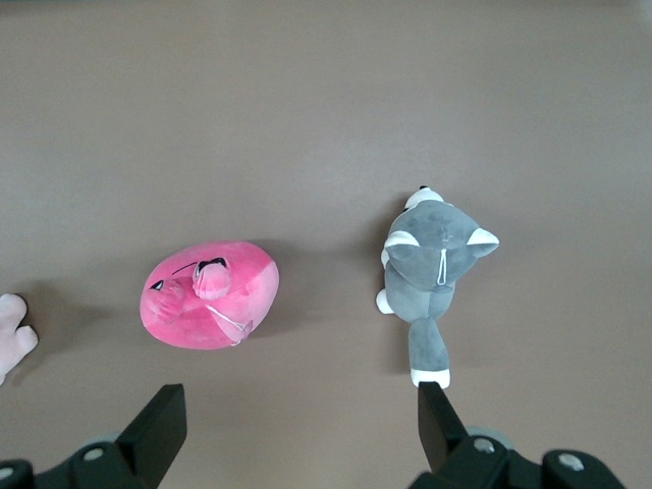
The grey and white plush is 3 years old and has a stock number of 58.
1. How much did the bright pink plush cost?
The photo doesn't show its price, so I can't tell.
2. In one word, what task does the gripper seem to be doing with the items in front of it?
Grasping
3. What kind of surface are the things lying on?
A plain greyish-beige surface
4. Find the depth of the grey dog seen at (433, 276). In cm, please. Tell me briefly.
49.1 centimeters.
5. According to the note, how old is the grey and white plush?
3 years
